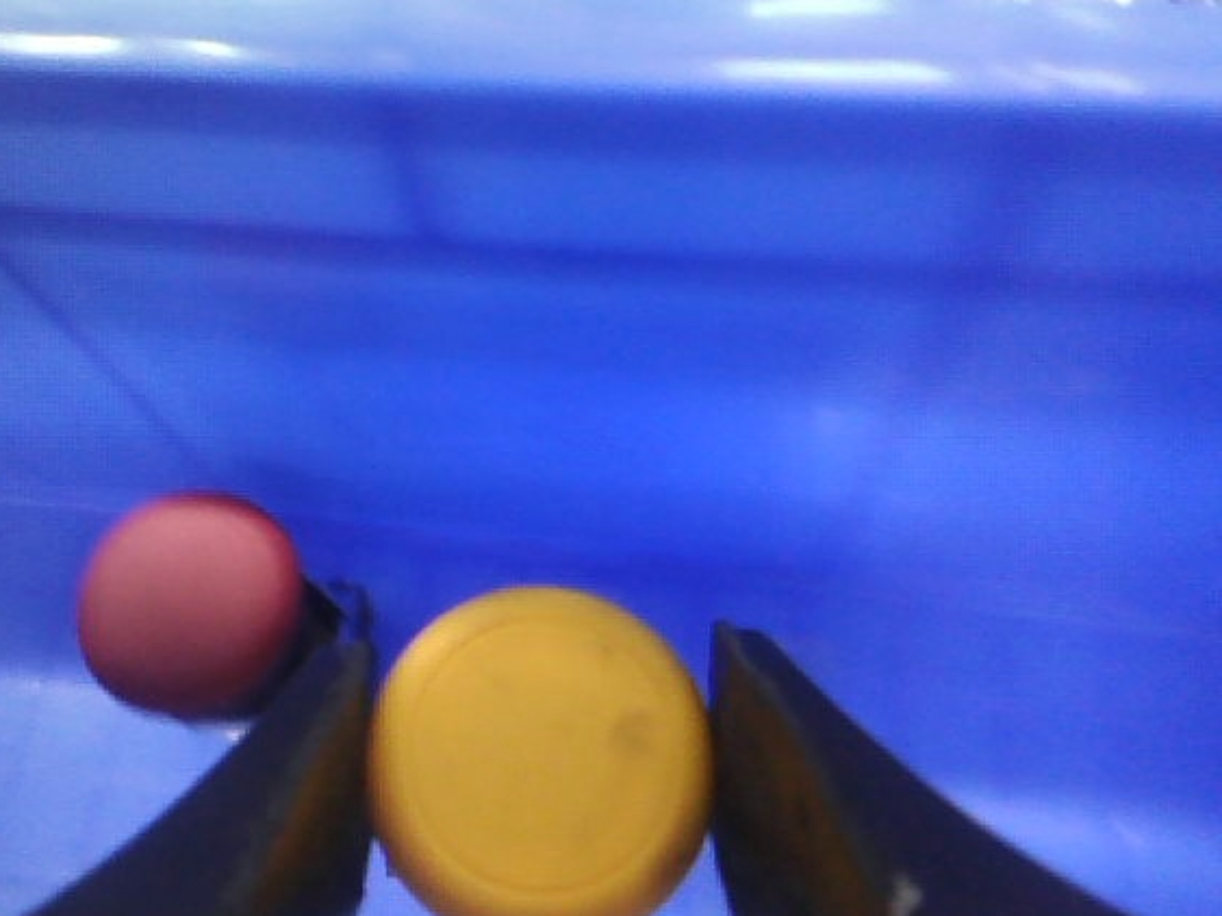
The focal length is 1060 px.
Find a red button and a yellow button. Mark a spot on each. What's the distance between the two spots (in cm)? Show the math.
Red button: at (187, 602), depth ≈ 17.9 cm
Yellow button: at (541, 767), depth ≈ 10.8 cm
Offset in the image plane ≈ 5.9 cm
Depth offset = 17.9 - 10.8 = 7.1 cm
Distance = √(offset in the image plane² + depth offset²) = √(5.9² + 7.1²) = 9.2 cm
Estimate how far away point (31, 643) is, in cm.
25.3
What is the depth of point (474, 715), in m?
0.110
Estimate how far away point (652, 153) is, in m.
0.120
